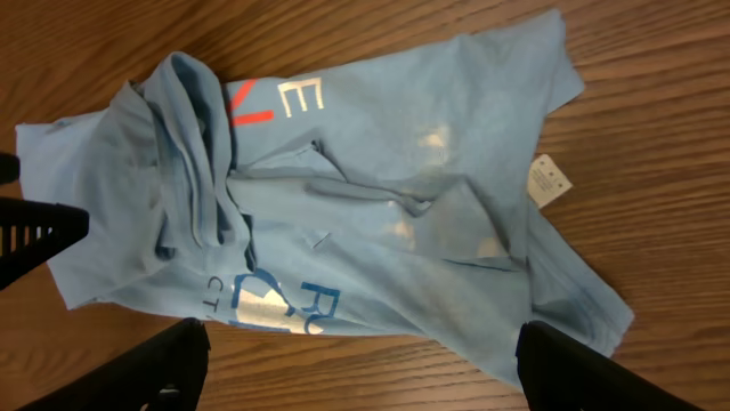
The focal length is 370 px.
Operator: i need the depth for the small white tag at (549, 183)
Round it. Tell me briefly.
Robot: About 23 centimeters.
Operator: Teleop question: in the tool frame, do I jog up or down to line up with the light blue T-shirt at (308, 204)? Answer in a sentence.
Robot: Move down.
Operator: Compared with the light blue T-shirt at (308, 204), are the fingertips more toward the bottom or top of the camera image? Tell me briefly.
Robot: The fingertips are closer to the bottom edge than the light blue T-shirt at (308, 204).
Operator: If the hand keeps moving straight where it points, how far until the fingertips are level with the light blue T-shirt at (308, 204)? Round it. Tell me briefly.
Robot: Roughly 15 centimeters ahead of the tips.
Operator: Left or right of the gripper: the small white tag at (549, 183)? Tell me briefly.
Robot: My answer: right.
